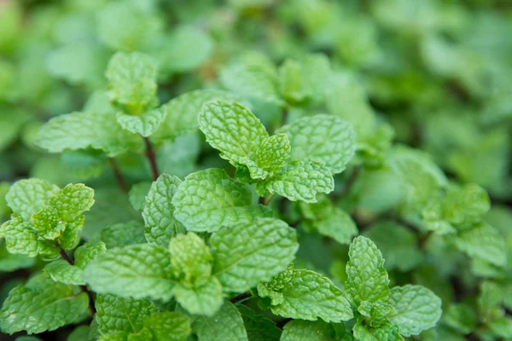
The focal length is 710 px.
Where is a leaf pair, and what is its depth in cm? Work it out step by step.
Position in the image: (197, 264)
Opposite edges: (88, 283), (296, 249)
Span in pixels = √((296 − 88)² + (283 − 249)²) = 211 px
Actual span ≈ 6.9 cm
Depth = focal length × actual span / span in pixels = 710 × 6.9 / 211 = 23.2 cm
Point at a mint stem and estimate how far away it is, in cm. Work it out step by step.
Position in the image: (151, 158)
Opposite edges: (146, 137), (155, 180)
Span in pixels = √((155 − 146)² + (180 − 137)²) = 44 px
Actual span ≈ 1.7 cm
Depth = focal length × actual span / span in pixels = 710 × 1.7 / 44 = 27.4 cm
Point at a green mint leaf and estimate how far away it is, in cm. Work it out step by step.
Position in the image: (86, 134)
Opposite edges: (37, 131), (139, 137)
Span in pixels = √((139 − 37)² + (137 − 131)²) = 102 px
Actual span ≈ 3.9 cm
Depth = focal length × actual span / span in pixels = 710 × 3.9 / 102 = 27.1 cm
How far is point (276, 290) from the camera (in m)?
0.247
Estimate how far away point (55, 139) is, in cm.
26.6
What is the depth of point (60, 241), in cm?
24.8
